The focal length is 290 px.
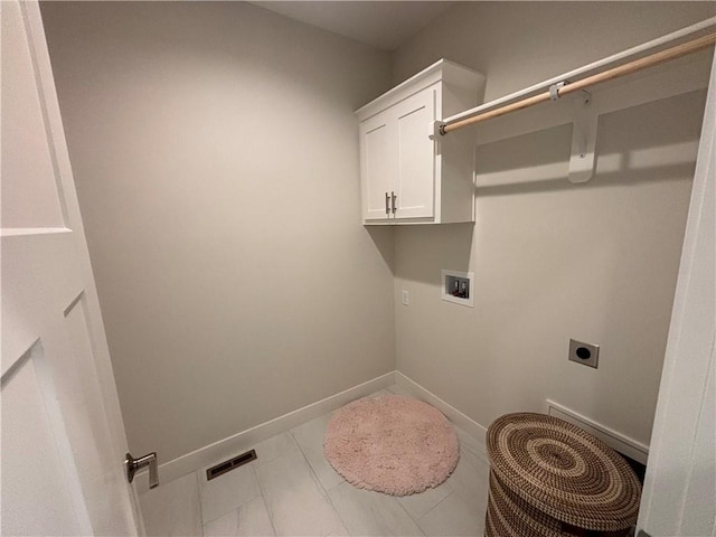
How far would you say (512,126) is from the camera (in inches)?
56.5

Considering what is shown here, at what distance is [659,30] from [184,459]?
115 inches

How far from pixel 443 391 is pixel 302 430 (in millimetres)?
1038

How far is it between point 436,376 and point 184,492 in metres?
1.68

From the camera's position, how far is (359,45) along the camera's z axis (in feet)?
6.44

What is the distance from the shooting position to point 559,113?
1262 millimetres

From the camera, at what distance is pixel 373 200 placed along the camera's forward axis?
198 cm

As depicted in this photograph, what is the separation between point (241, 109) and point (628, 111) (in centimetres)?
180

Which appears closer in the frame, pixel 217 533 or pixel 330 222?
pixel 217 533

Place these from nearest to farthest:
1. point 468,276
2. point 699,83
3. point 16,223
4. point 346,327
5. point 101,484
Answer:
point 16,223
point 101,484
point 699,83
point 468,276
point 346,327

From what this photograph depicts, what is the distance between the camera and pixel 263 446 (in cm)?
188

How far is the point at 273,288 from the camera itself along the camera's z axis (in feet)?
6.10

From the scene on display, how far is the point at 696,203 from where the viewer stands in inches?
16.3

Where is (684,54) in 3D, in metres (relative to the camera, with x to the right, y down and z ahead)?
(0.91, -0.60, 0.80)

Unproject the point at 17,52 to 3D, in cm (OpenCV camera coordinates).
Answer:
(-49, -31, 41)

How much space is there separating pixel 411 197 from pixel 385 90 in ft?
3.32

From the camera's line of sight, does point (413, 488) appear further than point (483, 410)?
No

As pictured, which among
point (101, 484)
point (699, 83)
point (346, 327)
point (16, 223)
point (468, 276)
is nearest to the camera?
point (16, 223)

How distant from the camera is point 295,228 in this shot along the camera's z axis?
6.15ft

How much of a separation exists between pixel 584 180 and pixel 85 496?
5.62ft

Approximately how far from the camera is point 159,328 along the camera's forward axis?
5.08 feet

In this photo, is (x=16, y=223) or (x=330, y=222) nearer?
(x=16, y=223)

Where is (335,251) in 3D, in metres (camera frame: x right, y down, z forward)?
(-0.16, -0.12, 2.05)
